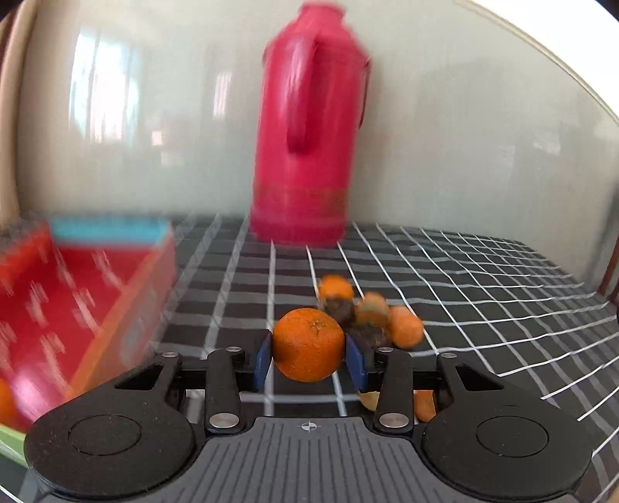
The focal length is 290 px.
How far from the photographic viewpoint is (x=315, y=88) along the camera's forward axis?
29.1cm

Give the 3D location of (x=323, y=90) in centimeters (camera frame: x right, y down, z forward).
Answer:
(1.7, -20.8, 29.6)

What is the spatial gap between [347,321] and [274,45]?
13.47 inches

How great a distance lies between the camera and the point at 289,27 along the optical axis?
0.938 feet

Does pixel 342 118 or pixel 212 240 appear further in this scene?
pixel 212 240

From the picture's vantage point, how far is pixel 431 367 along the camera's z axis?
91mm

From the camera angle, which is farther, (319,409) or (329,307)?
(329,307)

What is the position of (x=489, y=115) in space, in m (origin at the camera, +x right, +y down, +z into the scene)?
(0.378, -0.318, 0.457)

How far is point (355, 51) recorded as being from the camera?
0.290 metres

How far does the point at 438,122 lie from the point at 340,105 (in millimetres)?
264

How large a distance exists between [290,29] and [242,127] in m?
0.194

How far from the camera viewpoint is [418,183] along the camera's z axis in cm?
50.9

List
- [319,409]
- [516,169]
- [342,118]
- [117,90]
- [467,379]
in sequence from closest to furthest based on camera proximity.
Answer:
[467,379] → [319,409] → [342,118] → [117,90] → [516,169]

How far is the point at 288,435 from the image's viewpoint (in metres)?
0.056

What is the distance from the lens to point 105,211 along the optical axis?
18.03 inches

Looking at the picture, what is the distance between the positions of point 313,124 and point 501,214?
502mm

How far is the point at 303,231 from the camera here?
37.7 centimetres

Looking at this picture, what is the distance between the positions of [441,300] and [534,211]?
534 mm

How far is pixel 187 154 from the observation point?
0.445 m

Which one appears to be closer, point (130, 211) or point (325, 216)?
point (325, 216)

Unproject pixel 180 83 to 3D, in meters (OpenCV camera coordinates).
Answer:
(-0.221, -0.317, 0.390)

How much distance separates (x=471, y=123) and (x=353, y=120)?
31.1 cm

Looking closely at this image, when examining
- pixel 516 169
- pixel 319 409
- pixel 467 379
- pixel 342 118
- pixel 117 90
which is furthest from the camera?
pixel 516 169
